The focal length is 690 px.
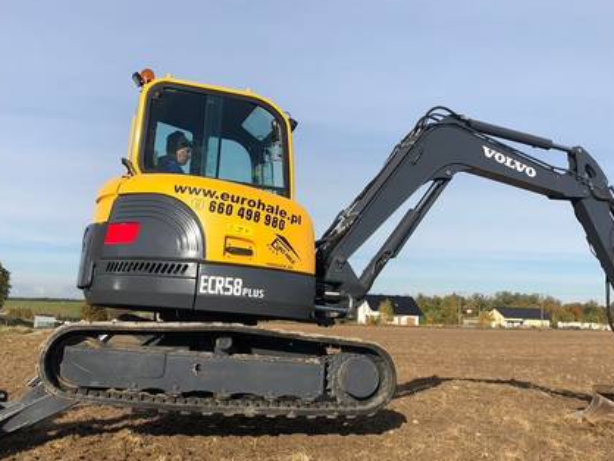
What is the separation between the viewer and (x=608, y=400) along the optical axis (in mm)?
10103

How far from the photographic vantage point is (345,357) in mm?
7531

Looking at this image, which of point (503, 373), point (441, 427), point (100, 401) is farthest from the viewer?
point (503, 373)

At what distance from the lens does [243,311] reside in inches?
284

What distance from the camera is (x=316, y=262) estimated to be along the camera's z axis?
881 cm

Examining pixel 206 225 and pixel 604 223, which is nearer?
pixel 206 225

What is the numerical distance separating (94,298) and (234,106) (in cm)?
263

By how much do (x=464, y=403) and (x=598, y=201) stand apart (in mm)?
3886

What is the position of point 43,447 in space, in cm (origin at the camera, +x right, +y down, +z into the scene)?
(-286, 235, 746)

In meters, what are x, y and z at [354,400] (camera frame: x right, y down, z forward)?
(0.52, 1.85, 7.49)

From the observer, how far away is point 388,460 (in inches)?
285

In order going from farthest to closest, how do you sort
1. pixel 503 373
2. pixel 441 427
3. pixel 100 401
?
pixel 503 373 > pixel 441 427 > pixel 100 401

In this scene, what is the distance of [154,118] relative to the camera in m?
7.67

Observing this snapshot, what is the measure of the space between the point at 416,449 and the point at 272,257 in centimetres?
273

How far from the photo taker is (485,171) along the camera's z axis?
9.87 meters

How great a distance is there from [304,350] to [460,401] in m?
4.77

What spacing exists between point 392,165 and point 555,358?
17.8 meters

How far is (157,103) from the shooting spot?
25.2 ft

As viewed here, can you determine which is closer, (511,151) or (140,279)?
(140,279)

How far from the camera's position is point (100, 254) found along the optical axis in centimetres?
735

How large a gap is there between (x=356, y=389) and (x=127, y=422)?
3.32 metres

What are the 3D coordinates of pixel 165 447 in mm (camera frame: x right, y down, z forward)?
(-1569, 2399, 7603)
